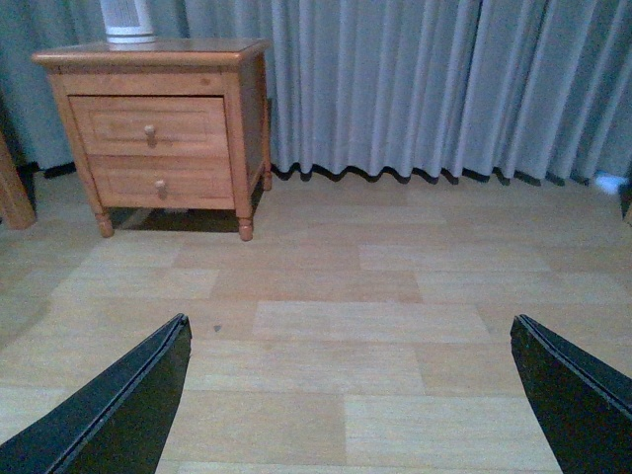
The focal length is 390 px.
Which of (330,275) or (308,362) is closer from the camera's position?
(308,362)

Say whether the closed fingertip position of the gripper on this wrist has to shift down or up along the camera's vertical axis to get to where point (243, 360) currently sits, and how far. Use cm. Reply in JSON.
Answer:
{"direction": "down", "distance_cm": 21.1}

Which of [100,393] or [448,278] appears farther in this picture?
[448,278]

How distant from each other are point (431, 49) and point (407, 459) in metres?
0.970

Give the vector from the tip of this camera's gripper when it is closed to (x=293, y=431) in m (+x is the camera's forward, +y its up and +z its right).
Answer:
(0.540, -0.287, -0.045)

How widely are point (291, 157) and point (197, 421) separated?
2.782 ft

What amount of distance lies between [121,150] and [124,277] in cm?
31.4

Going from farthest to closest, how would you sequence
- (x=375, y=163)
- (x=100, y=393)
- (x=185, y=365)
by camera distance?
(x=375, y=163) > (x=185, y=365) > (x=100, y=393)

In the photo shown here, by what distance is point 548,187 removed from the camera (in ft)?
4.604

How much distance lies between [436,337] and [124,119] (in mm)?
850

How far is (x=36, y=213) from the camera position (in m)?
1.278

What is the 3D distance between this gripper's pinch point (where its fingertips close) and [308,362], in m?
0.704

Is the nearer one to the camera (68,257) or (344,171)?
(68,257)

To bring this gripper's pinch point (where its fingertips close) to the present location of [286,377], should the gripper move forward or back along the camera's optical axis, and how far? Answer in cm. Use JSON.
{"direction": "forward", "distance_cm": 63.8}

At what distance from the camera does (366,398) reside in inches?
27.57

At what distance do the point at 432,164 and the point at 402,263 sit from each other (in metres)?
0.360

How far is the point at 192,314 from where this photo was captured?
2.885 feet

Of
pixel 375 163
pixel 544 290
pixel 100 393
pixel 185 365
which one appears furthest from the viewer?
pixel 375 163

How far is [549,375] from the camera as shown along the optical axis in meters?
0.086

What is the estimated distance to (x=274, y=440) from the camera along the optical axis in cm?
62.7

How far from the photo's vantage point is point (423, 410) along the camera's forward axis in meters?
0.678

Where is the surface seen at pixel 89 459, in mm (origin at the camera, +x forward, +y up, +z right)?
(63, -35, -37)

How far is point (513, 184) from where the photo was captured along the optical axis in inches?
55.49

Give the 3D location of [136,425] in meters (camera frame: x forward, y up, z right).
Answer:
(0.076, -0.036, -0.035)

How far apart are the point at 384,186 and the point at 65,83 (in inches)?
39.44

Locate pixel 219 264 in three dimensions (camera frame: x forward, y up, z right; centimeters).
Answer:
(104.9, -6.0, -25.7)

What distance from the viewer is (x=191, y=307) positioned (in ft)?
2.957
